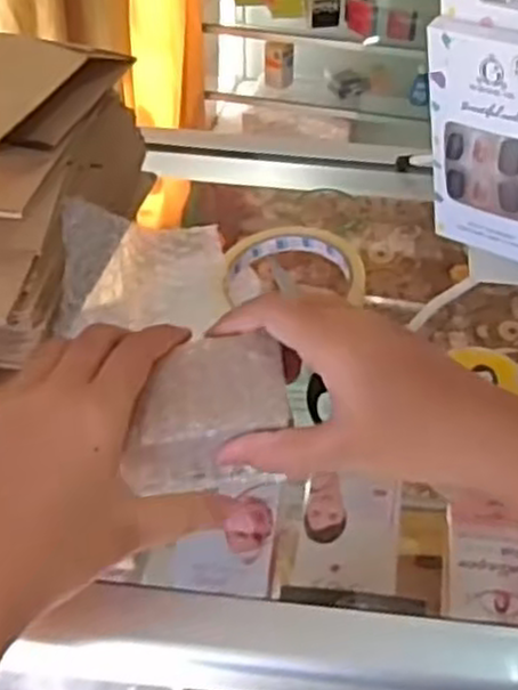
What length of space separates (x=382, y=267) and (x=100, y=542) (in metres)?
1.67

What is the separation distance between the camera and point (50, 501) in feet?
1.14

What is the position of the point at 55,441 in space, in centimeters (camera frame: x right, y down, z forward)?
(-8.1, 3.7, 35.8)

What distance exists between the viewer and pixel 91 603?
432 millimetres

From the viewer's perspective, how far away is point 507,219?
39.4cm

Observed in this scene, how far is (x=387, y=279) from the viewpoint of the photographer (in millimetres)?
1968

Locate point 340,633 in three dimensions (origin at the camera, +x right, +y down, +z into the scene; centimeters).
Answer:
(3.9, 12.9, 40.8)

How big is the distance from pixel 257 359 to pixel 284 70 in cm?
170.7

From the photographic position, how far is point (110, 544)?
36.6cm

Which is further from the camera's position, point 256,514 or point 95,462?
point 256,514

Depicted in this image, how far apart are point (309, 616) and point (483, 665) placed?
3.17 inches

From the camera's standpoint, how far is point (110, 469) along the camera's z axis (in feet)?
1.21

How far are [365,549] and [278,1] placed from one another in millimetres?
1590

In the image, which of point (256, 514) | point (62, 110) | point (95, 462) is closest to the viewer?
point (95, 462)

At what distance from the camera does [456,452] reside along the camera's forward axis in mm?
379

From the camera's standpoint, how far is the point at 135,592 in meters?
0.43

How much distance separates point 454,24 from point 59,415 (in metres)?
0.24

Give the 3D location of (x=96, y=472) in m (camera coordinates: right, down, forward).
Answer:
(-0.065, 0.050, 0.363)

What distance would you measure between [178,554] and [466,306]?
1.41m

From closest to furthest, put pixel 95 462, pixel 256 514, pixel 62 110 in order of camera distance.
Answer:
pixel 95 462 → pixel 62 110 → pixel 256 514

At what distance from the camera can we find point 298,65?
1964 mm

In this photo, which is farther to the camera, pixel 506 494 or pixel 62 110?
pixel 62 110
